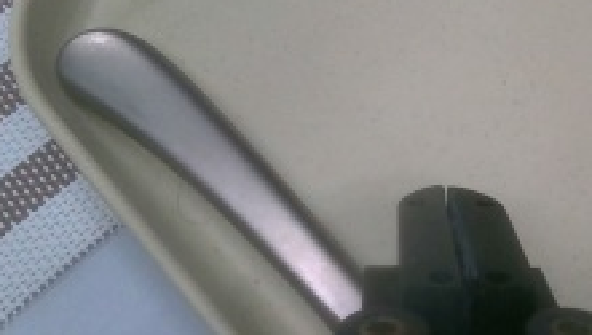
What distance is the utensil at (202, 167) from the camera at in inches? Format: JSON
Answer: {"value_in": 4.8}
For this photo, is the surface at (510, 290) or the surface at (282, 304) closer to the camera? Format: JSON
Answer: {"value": "surface at (510, 290)"}
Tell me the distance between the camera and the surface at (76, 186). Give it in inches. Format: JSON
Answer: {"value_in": 5.1}
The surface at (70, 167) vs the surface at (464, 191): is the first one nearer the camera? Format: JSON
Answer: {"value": false}
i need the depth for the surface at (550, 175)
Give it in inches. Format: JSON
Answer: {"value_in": 4.4}
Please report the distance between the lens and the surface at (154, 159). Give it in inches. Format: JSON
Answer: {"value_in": 5.0}
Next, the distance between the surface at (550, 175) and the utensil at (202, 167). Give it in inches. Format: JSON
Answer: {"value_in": 2.8}
